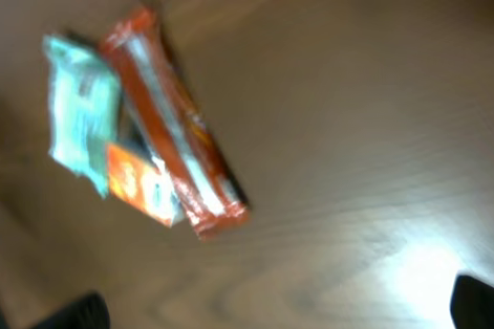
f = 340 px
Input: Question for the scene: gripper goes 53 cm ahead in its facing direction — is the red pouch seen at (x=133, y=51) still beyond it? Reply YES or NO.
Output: NO
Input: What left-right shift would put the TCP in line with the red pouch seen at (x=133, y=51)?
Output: 0.113 m left
